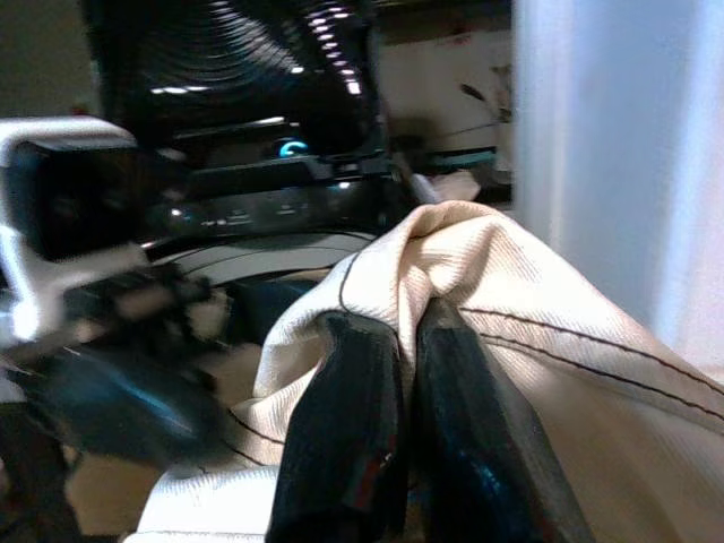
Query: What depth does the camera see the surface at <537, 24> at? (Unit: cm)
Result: 31.7 cm
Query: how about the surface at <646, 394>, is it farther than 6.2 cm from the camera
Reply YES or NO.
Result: YES
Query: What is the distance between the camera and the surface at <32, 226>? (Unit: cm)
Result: 14.5 cm
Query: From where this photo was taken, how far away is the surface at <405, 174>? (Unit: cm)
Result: 64.8 cm
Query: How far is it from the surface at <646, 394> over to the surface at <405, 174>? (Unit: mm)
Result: 584 mm
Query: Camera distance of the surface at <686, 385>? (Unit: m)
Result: 0.085 m
